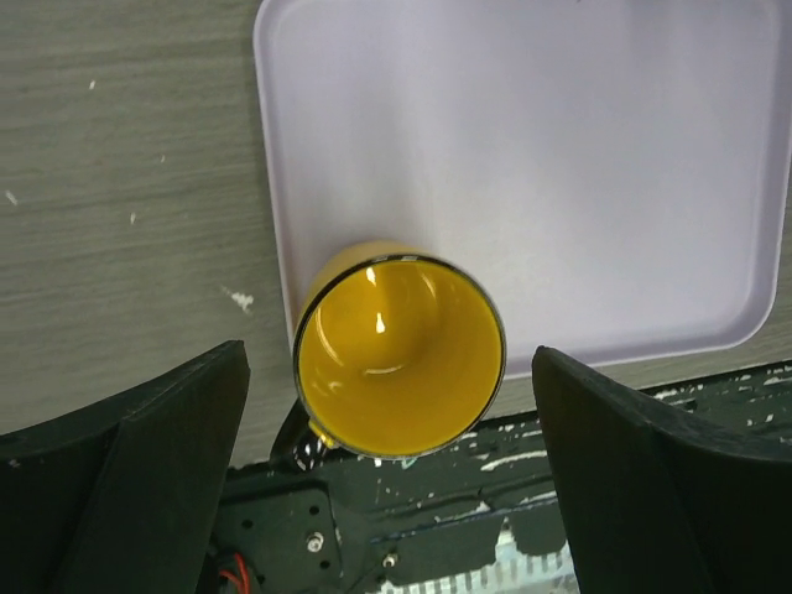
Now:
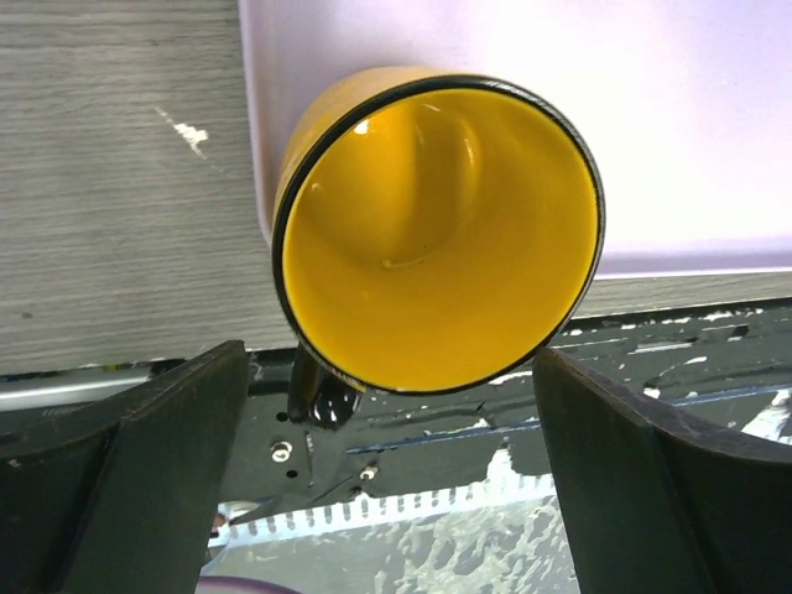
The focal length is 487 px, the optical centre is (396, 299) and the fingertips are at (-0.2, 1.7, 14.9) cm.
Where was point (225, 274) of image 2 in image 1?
[266, 396]
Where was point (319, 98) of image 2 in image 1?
[326, 265]
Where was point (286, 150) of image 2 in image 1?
[306, 296]
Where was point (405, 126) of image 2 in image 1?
[381, 281]
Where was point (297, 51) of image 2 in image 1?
[310, 239]
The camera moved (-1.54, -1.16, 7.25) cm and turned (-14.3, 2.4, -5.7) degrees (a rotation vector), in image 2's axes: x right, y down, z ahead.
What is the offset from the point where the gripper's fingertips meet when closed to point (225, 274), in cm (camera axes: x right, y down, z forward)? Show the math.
In image 1: (266, 396)
Lens distortion: small
Corrected for the turn = (266, 396) rotated by (14.3, -2.4, 5.7) degrees = (243, 259)
Disparity in x = 243 - 225 = 18 px
Pixels from centre = 243 - 396 = -153 px
Depth = (focal length * move right - pixels from centre * move ahead) / disparity = (487 * (-1.54) - (-153) * 7.25) / 18 = (-749.98 - (-1109.25)) / 18 = 359.27 / 18 = 20.0 cm
Right of the camera = (x - centre x) * depth / focal length = (225 - 396) * 20.0 / 487 = -7.0 cm
Down from the camera = (y - centre y) * depth / focal length = (274 - 299) * 20.0 / 487 = -1.0 cm
From the fingertips = (right, down, depth) - fingertips = (-7.0, -1.0, 20.0) - (-0.2, 1.7, 14.9) = (-6.8, -2.7, 5.1) cm
If I closed now, would that point be between the fingertips? no
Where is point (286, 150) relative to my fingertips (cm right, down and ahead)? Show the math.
In image 1: (306, 296)
Lens distortion: too large to triangulate
Depth by eye ~ 17.3 cm
Right of the camera = (x - centre x) * depth / focal length = (286 - 396) * 17.3 / 487 = -3.9 cm
Down from the camera = (y - centre y) * depth / focal length = (150 - 299) * 17.3 / 487 = -5.3 cm
From the fingertips = (right, down, depth) - fingertips = (-3.9, -5.3, 17.3) - (-0.2, 1.7, 14.9) = (-3.7, -7.0, 2.4) cm
If I closed now, would that point be between the fingertips? no
